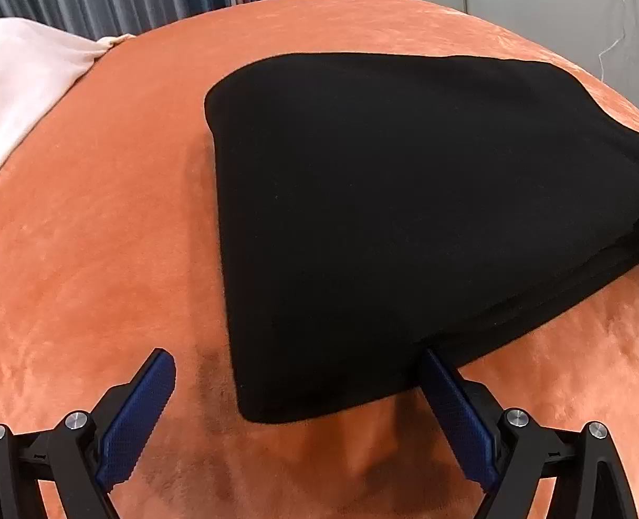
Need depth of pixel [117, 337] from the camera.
144 millimetres
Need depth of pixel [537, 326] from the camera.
139 millimetres
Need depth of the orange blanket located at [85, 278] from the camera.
172 millimetres
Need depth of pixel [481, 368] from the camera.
130 millimetres
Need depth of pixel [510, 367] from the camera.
130 millimetres
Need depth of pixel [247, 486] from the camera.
102 millimetres
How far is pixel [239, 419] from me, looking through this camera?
119 millimetres
